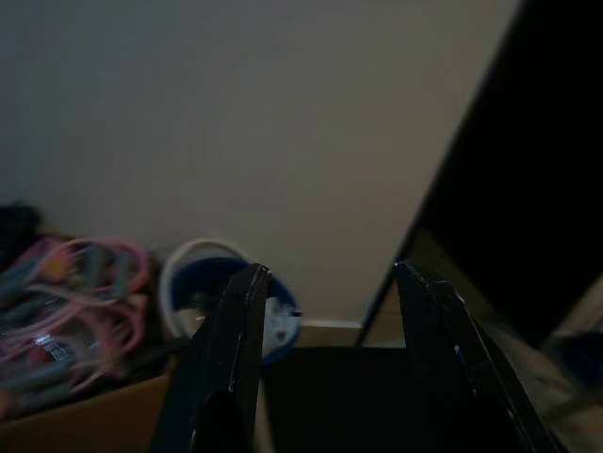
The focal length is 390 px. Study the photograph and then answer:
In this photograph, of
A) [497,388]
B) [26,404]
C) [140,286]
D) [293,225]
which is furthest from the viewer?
[293,225]

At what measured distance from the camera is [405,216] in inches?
39.44

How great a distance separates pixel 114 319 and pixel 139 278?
94 mm

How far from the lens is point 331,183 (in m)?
0.905

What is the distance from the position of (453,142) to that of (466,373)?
0.915 m

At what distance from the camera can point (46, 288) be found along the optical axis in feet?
2.029

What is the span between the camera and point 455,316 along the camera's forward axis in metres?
0.080

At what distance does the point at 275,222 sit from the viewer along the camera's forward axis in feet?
3.072

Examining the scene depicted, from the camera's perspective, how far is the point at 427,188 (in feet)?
3.155

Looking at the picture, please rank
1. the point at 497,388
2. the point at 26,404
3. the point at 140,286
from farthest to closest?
the point at 140,286
the point at 26,404
the point at 497,388

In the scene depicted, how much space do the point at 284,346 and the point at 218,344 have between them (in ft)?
2.587

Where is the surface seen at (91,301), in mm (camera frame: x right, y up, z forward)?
(-355, -128, 628)

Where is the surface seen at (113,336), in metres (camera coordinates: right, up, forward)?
(-0.323, -0.187, 0.634)

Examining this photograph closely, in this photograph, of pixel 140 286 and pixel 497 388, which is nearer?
pixel 497 388

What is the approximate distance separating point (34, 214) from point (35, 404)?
40.8 cm

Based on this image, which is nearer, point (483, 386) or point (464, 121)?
point (483, 386)

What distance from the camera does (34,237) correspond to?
73.6cm

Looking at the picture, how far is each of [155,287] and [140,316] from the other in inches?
4.22

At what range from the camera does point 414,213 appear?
1.001 metres

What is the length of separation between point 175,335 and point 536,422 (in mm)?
729

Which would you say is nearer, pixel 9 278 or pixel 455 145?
pixel 9 278

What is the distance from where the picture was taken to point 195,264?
0.853 m

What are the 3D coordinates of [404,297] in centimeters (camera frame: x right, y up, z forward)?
(2.6, -2.0, 10.2)
